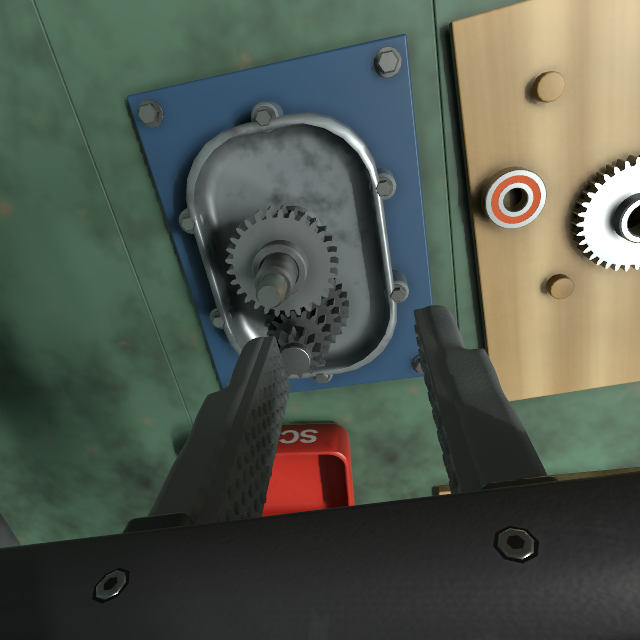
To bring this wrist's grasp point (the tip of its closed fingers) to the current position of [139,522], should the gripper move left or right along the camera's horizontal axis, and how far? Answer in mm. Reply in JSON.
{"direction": "left", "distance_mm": 41}

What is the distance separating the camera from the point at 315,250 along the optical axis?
0.22 metres

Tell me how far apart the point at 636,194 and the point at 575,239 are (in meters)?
0.04

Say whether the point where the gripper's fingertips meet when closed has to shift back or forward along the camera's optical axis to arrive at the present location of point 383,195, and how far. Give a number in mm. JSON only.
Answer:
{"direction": "forward", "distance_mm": 94}

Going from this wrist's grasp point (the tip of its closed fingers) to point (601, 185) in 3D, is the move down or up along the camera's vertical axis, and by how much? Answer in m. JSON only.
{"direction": "up", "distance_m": 0.080}

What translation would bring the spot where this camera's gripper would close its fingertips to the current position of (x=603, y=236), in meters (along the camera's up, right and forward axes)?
(0.055, 0.147, 0.111)

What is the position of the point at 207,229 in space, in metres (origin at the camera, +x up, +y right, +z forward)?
(0.051, -0.064, 0.271)

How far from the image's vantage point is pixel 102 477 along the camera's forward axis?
15.37 inches

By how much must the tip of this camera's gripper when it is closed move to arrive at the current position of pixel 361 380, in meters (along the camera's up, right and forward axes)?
(-0.032, 0.019, 0.172)

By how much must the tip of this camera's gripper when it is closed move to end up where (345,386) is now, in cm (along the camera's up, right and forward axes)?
(-3.8, 0.9, 18.5)

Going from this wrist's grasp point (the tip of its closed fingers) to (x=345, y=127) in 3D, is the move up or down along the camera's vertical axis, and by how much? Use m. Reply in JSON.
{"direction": "up", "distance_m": 0.104}

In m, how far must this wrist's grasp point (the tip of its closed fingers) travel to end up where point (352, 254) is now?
0.14

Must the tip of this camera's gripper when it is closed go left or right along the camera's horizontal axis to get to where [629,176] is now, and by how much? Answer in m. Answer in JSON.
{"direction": "right", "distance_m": 0.152}

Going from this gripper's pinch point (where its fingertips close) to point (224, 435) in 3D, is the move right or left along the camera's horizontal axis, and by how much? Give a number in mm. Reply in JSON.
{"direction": "left", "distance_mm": 31}

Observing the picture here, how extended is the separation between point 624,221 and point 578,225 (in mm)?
21

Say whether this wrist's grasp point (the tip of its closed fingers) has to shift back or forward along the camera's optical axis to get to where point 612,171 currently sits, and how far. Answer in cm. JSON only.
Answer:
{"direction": "forward", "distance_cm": 9.8}

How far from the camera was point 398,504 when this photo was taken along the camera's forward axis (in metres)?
0.06

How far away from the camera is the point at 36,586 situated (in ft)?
0.21

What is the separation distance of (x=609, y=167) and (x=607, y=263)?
0.05 meters

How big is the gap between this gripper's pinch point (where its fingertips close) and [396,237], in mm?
145
